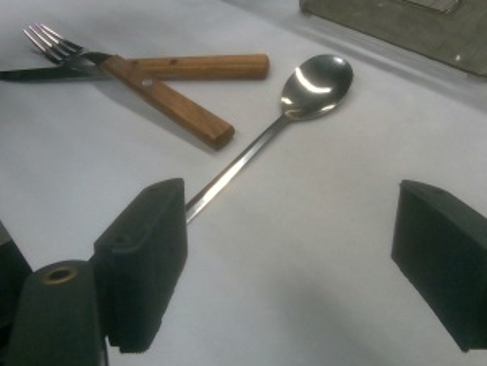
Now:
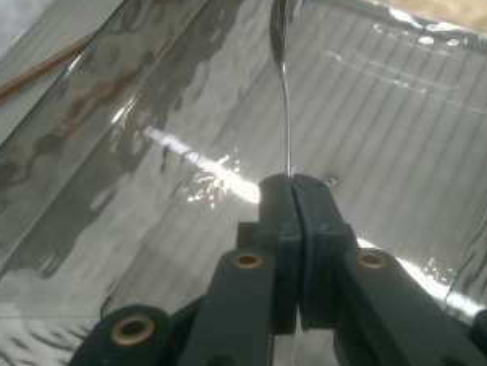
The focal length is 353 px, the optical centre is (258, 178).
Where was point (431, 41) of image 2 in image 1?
out of view
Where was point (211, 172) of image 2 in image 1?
out of view
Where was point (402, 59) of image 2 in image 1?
out of view
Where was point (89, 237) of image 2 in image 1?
out of view
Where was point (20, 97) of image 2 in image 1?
out of view
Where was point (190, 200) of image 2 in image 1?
out of view
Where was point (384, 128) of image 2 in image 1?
out of view
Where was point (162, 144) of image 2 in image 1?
out of view
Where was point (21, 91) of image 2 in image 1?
out of view
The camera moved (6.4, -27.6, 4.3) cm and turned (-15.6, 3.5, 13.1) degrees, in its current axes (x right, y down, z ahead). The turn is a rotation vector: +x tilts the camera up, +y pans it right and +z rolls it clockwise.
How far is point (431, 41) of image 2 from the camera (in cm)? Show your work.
Match in image 1: out of view, so can't triangulate
Depth by eye ≈ 22.0 cm
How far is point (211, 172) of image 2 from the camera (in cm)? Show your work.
Match in image 1: out of view, so can't triangulate
Depth by eye ≈ 20.7 cm
